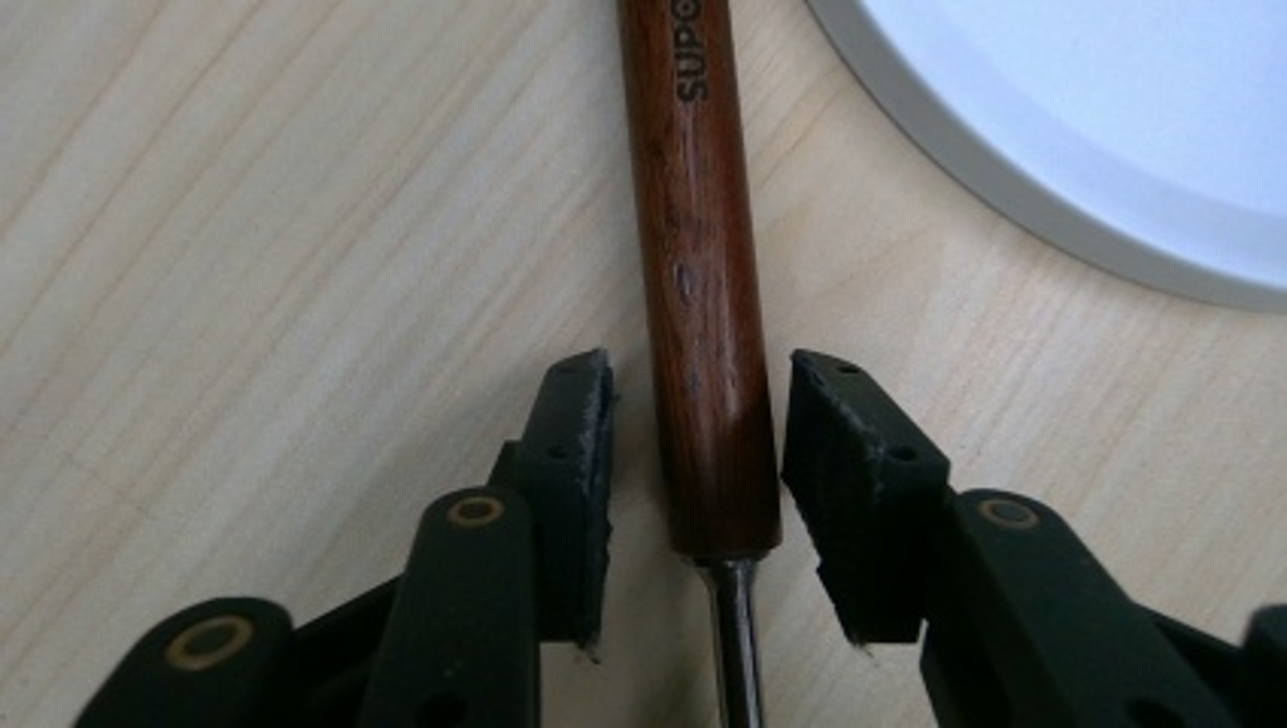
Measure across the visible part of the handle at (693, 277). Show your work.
Real span ≈ 1.8 cm
Endpoints: (643, 283), (755, 271)
Span in pixels = √((755 − 643)² + (283 − 271)²) = 113 px
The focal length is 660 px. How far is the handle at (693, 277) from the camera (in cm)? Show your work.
Depth = focal length × real span / span in pixels = 660 × 1.8 / 113 = 10.5 cm
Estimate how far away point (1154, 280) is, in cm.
11.5
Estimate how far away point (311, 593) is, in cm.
11.5
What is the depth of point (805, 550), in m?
0.117
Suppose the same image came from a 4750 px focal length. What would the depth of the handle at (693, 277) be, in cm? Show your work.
Depth = focal length × real span / span in pixels = 4750 × 1.8 / 113 = 75.7 cm
